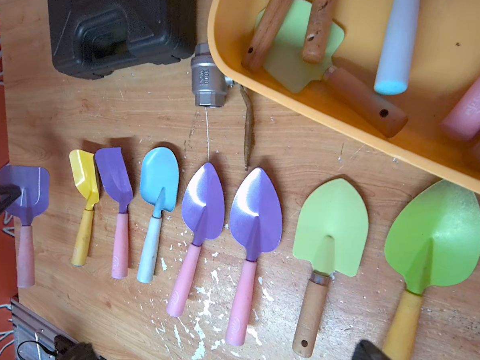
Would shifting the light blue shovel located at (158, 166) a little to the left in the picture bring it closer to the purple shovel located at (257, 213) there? no
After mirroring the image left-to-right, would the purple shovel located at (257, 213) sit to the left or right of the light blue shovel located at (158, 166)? left
